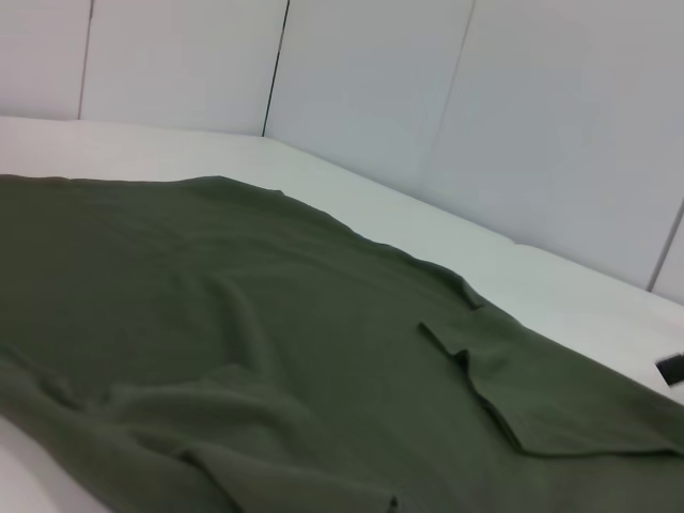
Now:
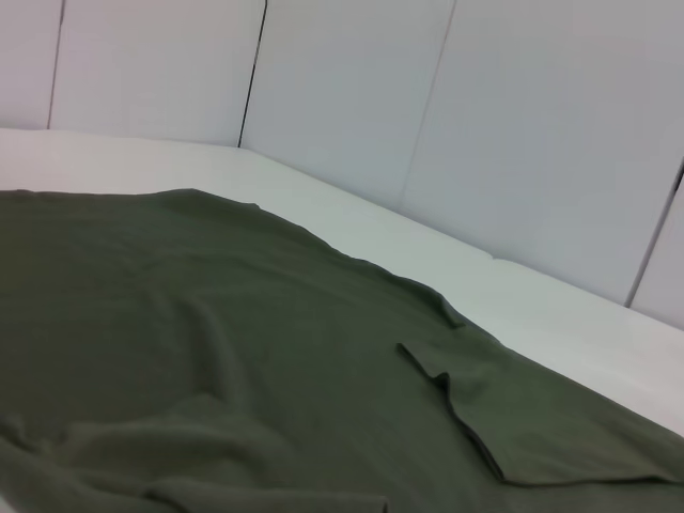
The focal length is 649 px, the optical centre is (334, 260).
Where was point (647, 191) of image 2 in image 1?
[669, 177]
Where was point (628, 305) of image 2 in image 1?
[650, 289]
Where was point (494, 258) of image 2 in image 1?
[515, 244]
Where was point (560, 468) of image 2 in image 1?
[576, 440]
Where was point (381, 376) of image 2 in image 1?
[402, 352]
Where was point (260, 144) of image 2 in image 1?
[284, 133]
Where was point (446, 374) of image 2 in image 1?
[466, 351]
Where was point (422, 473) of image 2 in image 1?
[441, 441]
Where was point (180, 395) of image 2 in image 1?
[211, 366]
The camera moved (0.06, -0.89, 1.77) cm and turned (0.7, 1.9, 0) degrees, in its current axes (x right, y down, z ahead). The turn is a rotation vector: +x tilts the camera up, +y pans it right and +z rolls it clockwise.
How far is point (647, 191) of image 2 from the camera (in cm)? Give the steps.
Match in image 1: (669, 177)
Lens distortion: small
Corrected for the turn = (669, 177) rotated by (-0.7, -1.9, 0) degrees = (642, 186)
Disparity in x = 642 - 647 = -5 px, too small to triangulate
Depth by eye ≈ 83.8 cm
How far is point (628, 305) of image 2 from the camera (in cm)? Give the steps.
Match in image 1: (650, 289)
Lens distortion: small
Corrected for the turn = (650, 289) rotated by (-0.7, -1.9, 0) degrees = (624, 296)
Disparity in y = 296 - 305 = -9 px, too small to triangulate
Depth by eye ≈ 86.1 cm
